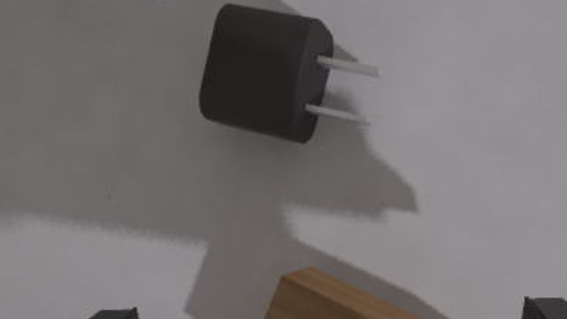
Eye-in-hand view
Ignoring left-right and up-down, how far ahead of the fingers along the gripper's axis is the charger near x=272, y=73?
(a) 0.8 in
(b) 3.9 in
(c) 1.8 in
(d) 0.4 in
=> c
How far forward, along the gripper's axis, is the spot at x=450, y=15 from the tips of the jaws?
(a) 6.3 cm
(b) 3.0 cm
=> a
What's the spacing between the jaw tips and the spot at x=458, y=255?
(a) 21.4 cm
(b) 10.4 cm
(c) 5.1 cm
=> c
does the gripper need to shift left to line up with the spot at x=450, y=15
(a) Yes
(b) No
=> b
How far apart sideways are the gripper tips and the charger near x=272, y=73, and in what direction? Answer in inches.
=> 0.5 in left
